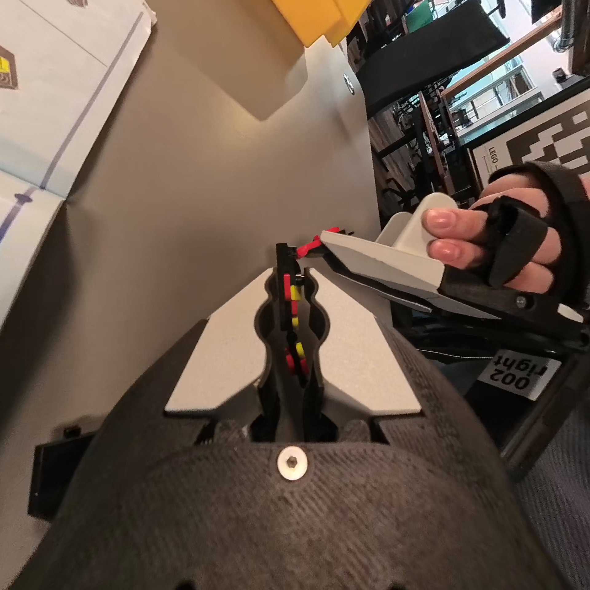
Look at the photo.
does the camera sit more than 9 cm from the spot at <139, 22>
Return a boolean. True
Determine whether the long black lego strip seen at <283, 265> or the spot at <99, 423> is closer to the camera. It's the spot at <99, 423>.
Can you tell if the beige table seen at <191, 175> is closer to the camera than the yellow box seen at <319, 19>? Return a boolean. True
